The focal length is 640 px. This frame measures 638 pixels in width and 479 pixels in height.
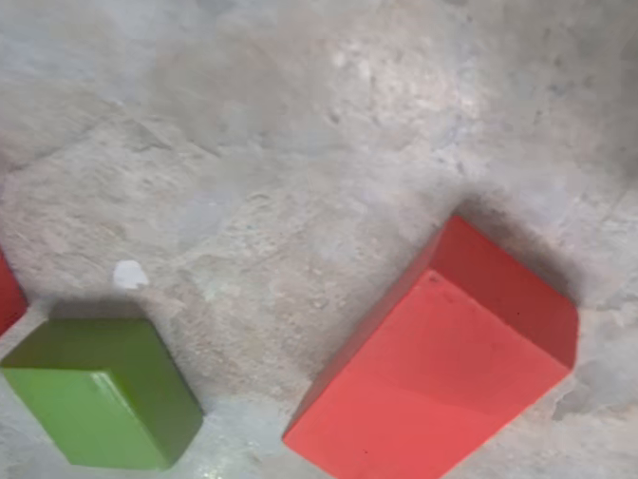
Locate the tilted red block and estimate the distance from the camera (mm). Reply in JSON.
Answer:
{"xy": [430, 374], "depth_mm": 117}

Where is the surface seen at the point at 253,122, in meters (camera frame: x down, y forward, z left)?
(-0.020, 0.125, 0.010)

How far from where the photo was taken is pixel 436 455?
0.421 ft

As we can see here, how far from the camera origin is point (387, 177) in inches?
4.66

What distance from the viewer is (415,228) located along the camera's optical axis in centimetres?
12.2

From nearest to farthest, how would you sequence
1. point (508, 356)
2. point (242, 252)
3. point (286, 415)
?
point (508, 356)
point (242, 252)
point (286, 415)

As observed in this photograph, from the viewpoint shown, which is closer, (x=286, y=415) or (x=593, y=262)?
(x=593, y=262)

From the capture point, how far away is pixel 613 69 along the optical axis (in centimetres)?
8.8

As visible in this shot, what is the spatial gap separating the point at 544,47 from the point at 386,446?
3.17 inches

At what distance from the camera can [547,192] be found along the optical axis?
0.105 meters

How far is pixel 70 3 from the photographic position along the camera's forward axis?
0.125 meters

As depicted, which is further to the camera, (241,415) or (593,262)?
(241,415)

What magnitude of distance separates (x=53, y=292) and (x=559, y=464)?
121mm

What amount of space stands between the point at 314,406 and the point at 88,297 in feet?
0.201

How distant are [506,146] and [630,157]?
0.83 inches

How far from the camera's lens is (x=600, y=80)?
9.0 cm

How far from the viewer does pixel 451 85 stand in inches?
4.05

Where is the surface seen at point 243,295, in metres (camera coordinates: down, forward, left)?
(0.011, 0.151, 0.014)
